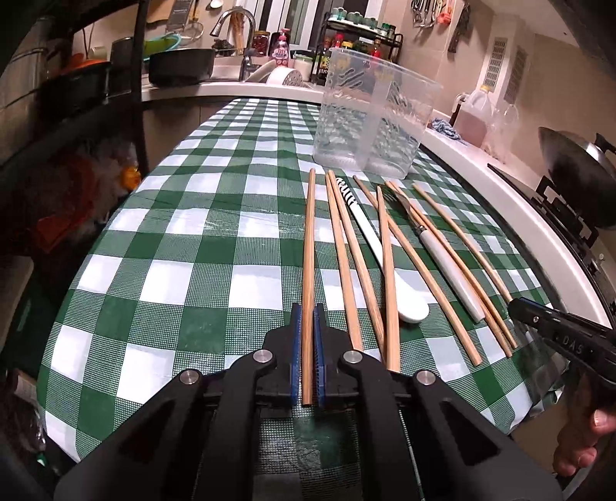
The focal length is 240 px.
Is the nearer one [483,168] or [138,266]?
[138,266]

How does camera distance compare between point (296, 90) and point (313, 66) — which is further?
point (313, 66)

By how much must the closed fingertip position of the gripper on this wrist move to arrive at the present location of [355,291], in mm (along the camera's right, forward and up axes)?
(30, 19, 8)

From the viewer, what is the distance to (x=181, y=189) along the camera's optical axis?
0.199m

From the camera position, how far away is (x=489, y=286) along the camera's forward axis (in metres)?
0.180

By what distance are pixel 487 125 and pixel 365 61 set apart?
76.3 centimetres

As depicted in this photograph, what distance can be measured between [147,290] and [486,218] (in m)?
0.422

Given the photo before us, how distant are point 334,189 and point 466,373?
20.3 cm

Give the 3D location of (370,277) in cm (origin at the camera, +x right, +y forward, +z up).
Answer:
(4.2, 15.7, -1.8)

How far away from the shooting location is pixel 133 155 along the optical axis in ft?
1.971

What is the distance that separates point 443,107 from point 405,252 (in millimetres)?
927

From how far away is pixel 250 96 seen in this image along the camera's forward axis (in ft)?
1.948

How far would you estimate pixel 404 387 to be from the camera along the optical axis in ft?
0.210

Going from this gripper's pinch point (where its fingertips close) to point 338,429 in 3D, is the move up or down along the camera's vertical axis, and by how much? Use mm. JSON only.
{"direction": "down", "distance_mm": 48}

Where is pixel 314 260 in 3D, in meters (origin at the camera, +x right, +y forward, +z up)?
(0.004, 0.163, -0.007)

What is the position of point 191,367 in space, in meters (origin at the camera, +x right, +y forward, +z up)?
(-0.057, 0.096, -0.057)

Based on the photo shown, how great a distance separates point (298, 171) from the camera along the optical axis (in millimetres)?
261

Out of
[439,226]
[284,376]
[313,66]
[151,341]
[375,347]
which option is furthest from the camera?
[313,66]

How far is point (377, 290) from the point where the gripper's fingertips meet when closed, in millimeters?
52

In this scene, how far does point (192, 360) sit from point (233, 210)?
4.95 inches

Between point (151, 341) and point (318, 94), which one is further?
point (318, 94)

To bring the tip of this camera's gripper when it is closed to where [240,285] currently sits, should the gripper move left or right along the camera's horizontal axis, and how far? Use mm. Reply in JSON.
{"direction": "left", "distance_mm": 41}

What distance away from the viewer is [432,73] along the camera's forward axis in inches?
25.81

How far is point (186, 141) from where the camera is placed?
0.292m

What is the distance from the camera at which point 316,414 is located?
0.299 ft

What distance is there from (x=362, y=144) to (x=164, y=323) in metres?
0.287

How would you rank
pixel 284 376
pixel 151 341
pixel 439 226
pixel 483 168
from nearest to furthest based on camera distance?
pixel 284 376, pixel 151 341, pixel 439 226, pixel 483 168
